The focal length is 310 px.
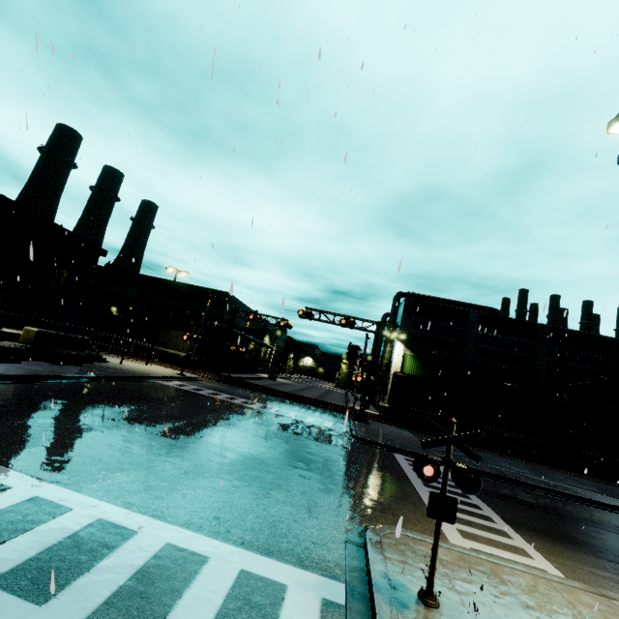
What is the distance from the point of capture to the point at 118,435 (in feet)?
33.4

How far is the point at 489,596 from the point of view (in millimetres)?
5734

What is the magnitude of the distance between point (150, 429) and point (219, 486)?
4854 mm

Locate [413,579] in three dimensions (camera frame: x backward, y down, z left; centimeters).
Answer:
(-568, 496, -191)

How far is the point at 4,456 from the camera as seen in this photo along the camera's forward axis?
709cm

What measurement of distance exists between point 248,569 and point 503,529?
9138mm

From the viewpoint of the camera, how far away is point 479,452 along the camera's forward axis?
26.3 metres

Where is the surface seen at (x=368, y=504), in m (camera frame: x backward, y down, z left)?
(-9.45, 5.95, -1.82)

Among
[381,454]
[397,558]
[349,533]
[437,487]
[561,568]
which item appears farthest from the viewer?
[381,454]

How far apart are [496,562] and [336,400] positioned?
3962cm

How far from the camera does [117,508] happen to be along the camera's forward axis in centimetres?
616

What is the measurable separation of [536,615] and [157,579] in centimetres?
650

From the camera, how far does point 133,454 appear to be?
29.5 feet

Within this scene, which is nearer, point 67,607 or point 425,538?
point 67,607

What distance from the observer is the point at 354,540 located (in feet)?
22.9

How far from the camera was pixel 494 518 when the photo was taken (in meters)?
10.9

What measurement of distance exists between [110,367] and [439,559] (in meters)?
24.5

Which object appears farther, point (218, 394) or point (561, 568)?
point (218, 394)

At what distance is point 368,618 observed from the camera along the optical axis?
187 inches

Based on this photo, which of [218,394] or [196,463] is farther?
[218,394]

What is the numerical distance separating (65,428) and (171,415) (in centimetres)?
508

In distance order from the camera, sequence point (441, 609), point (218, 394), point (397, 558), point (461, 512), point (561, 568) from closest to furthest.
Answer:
point (441, 609) < point (397, 558) < point (561, 568) < point (461, 512) < point (218, 394)

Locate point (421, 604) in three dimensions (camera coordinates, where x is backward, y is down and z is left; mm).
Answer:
(-5062, 4817, -1827)
